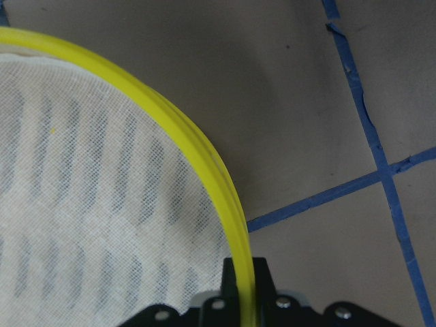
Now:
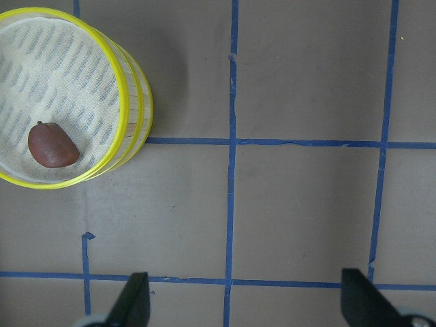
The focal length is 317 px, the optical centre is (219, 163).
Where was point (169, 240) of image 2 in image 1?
out of view
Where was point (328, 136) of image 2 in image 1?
out of view
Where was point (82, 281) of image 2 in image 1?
out of view
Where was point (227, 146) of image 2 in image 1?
[379, 185]
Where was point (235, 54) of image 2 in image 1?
[336, 18]
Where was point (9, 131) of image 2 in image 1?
out of view
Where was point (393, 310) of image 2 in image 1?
on the gripper
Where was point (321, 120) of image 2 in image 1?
out of view
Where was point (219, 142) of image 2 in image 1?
[361, 183]
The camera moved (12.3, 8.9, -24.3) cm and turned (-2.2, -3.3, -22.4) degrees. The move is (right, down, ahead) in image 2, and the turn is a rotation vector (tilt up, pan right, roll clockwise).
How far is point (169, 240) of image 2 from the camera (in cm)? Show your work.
Same point in image 1: out of view, so can't triangulate
Depth ≈ 53.3 cm
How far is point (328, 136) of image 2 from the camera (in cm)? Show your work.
Same point in image 1: out of view, so can't triangulate
Depth ≈ 49.9 cm
